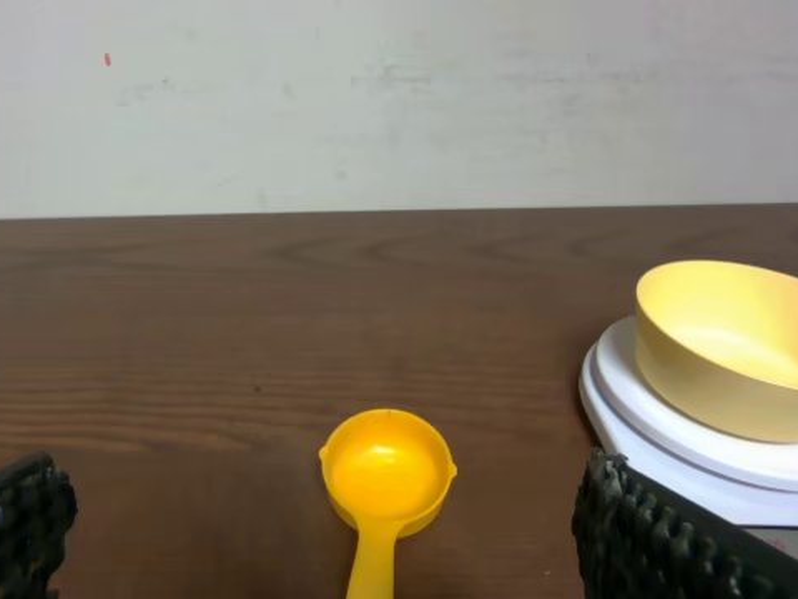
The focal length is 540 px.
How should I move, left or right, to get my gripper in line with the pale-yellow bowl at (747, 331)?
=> Right.
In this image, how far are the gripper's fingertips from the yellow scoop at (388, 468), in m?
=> 0.206 m.
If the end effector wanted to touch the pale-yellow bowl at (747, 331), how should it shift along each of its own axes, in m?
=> 0.256 m to the right / 0.089 m down / 0.214 m forward.
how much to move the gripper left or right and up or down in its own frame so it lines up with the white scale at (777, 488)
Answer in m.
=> 0.220 m to the right / 0.125 m down.
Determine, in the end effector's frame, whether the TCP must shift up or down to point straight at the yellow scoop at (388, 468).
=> Down.
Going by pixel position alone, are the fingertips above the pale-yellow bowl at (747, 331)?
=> No.
